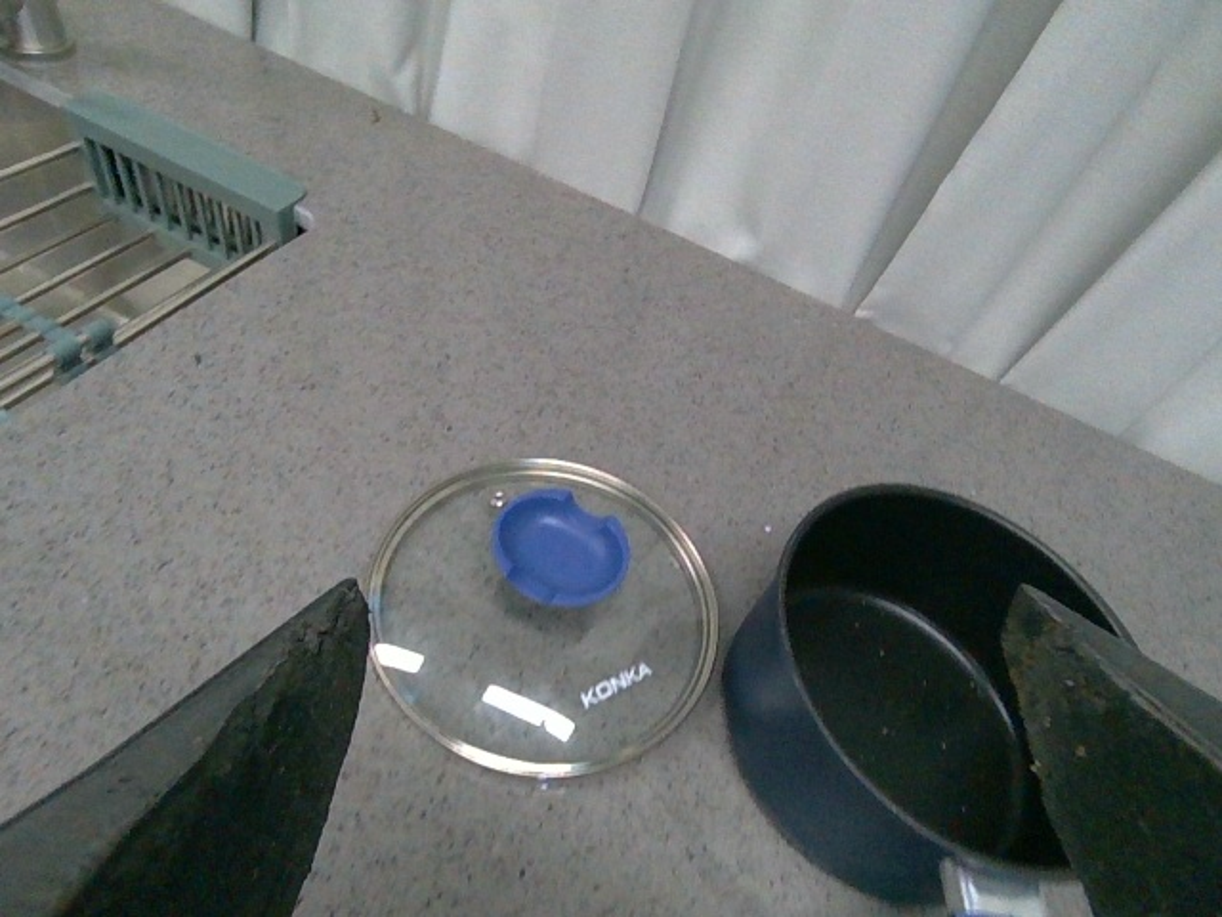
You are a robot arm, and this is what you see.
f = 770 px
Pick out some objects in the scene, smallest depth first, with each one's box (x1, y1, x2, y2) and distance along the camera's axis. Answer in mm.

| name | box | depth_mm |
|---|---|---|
| glass pot lid | [367, 458, 718, 778] | 365 |
| dark blue pot | [724, 485, 1127, 904] | 372 |
| white curtain | [172, 0, 1222, 481] | 496 |
| metal sink | [0, 80, 275, 411] | 537 |
| dish drying rack | [0, 94, 306, 418] | 594 |

